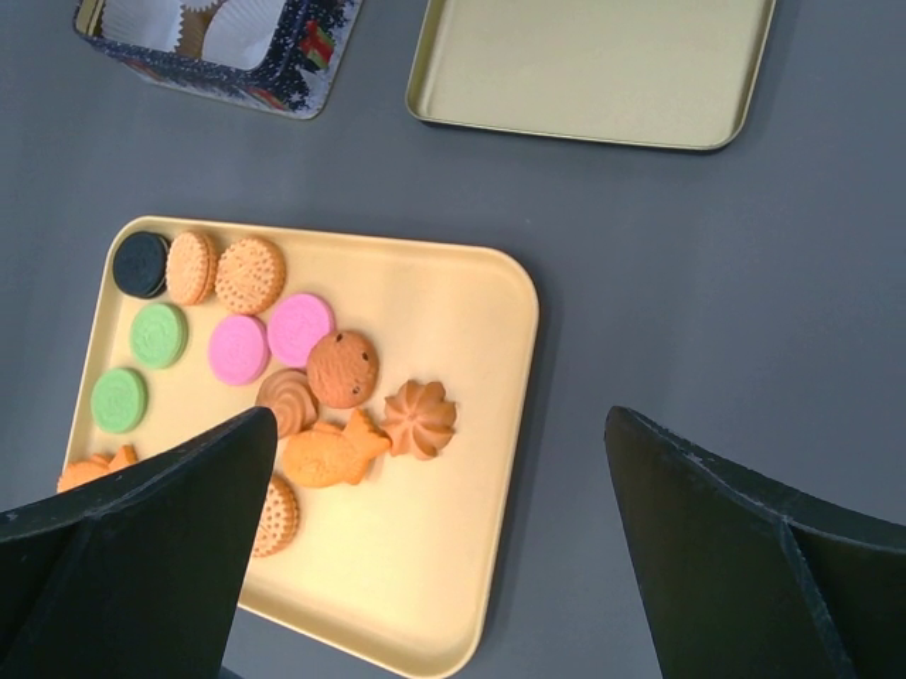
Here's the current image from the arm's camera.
(1) If this photo were printed and then turned round through a half circle, which side would the tan cookie near (x=252, y=268) be on, left or right?
Solution: right
(2) After applying np.flipud to the image, which would appear higher, the orange fish-shaped cookie near (x=326, y=456) or the tan cookie near (x=252, y=268)?
Solution: the orange fish-shaped cookie
(3) To tow the tan cookie near (x=252, y=268) toward the nearer side edge of the picture, do you pull it right?
Solution: no
(4) After applying np.flipud to the image, which would appear higher, the tan cookie near (x=252, y=268) or the orange fish-shaped cookie near (x=326, y=456)?
Solution: the orange fish-shaped cookie
